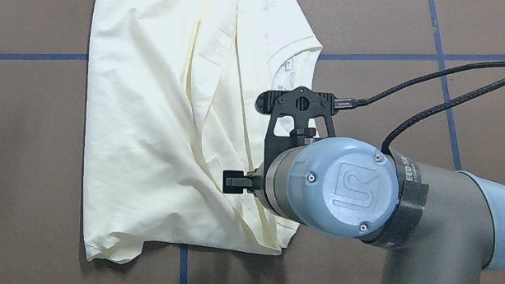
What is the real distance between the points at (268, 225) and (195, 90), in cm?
22.1
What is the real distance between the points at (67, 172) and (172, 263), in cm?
19.9
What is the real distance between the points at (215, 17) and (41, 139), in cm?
32.0
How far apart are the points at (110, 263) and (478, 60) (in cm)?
63.4
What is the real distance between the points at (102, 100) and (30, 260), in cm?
24.9
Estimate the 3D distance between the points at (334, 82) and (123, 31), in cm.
33.6
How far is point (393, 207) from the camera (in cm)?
43.5
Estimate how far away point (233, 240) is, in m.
0.790
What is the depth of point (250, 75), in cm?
87.5
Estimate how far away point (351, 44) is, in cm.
90.5
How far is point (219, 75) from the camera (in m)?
0.865
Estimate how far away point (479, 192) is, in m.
0.467
